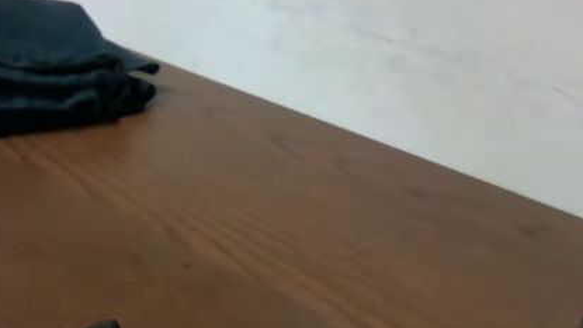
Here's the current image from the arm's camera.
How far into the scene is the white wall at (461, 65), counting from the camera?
55.5 cm

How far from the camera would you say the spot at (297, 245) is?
40.9 cm

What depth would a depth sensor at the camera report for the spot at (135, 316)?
31.8 cm

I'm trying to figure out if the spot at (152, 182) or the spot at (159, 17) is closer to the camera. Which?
the spot at (152, 182)

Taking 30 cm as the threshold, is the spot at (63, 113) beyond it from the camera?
yep

